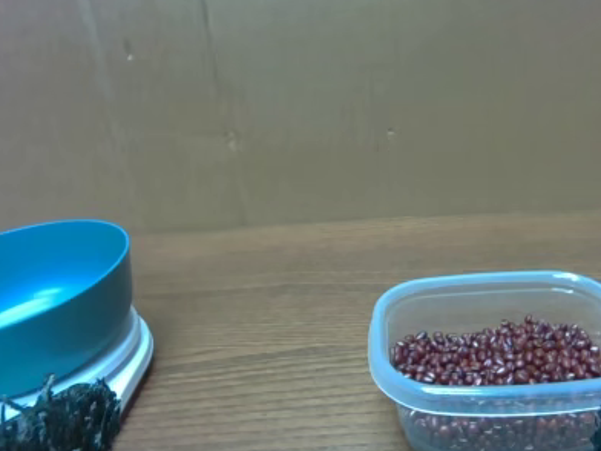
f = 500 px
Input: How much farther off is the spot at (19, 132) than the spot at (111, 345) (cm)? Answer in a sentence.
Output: Subtracting the depth of the spot at (111, 345) from that of the spot at (19, 132) gives 27.6 centimetres.
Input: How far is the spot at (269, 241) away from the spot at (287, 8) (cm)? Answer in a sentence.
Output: The direct distance between the spot at (269, 241) and the spot at (287, 8) works out to 26.5 centimetres.
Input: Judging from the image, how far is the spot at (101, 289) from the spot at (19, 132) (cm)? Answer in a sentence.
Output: The direct distance between the spot at (101, 289) and the spot at (19, 132) works out to 40.7 centimetres.
